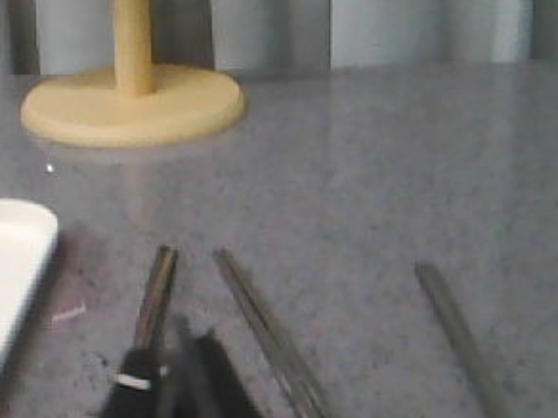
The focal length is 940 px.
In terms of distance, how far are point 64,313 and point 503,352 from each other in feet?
0.552

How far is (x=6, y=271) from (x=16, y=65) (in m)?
0.358

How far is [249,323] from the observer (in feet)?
1.228

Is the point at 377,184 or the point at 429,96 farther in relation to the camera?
the point at 429,96

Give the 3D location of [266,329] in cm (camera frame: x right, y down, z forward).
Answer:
(-0.5, 4.6, 36.4)

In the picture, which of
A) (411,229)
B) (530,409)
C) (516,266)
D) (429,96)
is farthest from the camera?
(429,96)

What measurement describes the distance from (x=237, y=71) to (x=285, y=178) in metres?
0.213

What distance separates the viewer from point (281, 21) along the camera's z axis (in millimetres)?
701

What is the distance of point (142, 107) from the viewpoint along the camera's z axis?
1.949 feet

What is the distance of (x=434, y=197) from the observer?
48.9 centimetres

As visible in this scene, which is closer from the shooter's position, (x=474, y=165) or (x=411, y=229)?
(x=411, y=229)

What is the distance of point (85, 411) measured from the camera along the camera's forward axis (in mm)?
320

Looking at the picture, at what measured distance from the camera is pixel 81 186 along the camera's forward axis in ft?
1.655

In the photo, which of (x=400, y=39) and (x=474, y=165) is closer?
(x=474, y=165)

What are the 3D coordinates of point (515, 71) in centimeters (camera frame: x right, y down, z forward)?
(16.8, -9.9, 70.1)

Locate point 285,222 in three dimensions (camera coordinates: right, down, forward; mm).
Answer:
(3, 6, 460)

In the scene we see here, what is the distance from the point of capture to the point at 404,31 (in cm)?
70.5

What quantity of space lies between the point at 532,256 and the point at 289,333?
124 mm

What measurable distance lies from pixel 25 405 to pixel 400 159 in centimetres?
28.2

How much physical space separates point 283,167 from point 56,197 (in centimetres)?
12.8

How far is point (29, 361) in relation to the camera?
1.137 feet

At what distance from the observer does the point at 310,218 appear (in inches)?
18.31

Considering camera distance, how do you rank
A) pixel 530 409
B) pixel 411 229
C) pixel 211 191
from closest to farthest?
pixel 530 409 → pixel 411 229 → pixel 211 191
